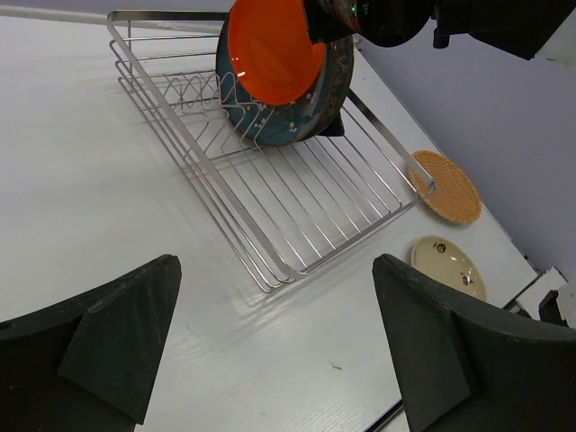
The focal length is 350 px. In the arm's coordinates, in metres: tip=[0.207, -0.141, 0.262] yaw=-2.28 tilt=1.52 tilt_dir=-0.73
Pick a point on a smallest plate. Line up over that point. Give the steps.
Smallest plate: at (274, 49)
Where the gripper would land: (180, 380)
Error right in the picture ≈ 0.031 m
Error up in the picture ≈ 0.373 m
Picture right, in the arm's axes = (cos(yaw), sin(yaw)) = (cos(-2.28), sin(-2.28)) = (-0.651, -0.759)
Picture up, in the arm's axes = (-sin(yaw), cos(yaw)) = (0.759, -0.651)
Move = error right × picture right + error up × picture up = 0.031 × (-0.651, -0.759) + 0.373 × (0.759, -0.651) = (0.263, -0.266) m
Goal = tip + move = (0.207, -0.141) + (0.263, -0.266) = (0.470, -0.407) m
Length of the move = √(0.263² + (-0.266)²) = 0.374 m
Lined up to begin with (within 0.02 m)? 0.374 ≥ 0.02, so no
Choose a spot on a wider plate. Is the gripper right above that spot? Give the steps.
Wider plate: at (301, 118)
Where the gripper would land: (180, 380)
Error right in the picture ≈ 0.089 m
Error up in the picture ≈ 0.316 m
Picture right, in the arm's axes = (cos(yaw), sin(yaw)) = (cos(-2.28), sin(-2.28)) = (-0.651, -0.759)
Picture up, in the arm's axes = (-sin(yaw), cos(yaw)) = (0.759, -0.651)
Move = error right × picture right + error up × picture up = 0.089 × (-0.651, -0.759) + 0.316 × (0.759, -0.651) = (0.182, -0.273) m
Goal = tip + move = (0.207, -0.141) + (0.182, -0.273) = (0.389, -0.414) m
Length of the move = √(0.182² + (-0.273)²) = 0.328 m
Lined up (within 0.02 m)? 0.328 ≥ 0.02, so no
